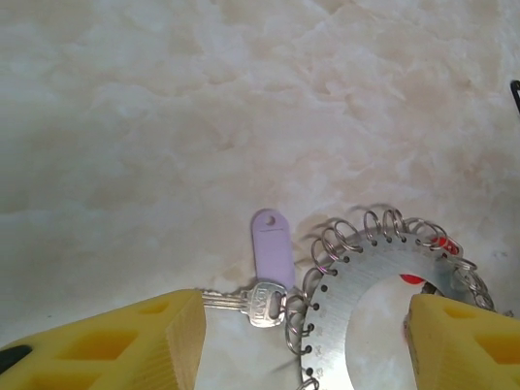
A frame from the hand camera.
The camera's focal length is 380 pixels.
the lilac-tagged key distance to camera	22.9 cm
the lilac-tagged key width across	2.2 cm
the lilac-tagged key maximum length	4.2 cm
